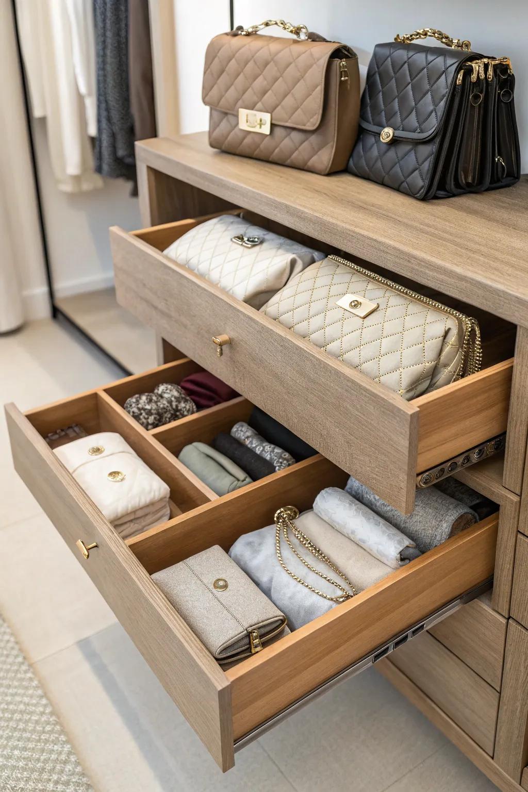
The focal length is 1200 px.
Prompt: Is the black quilted handbag at x=437, y=119 more than 1 ft wide, edge to edge?
Response: no

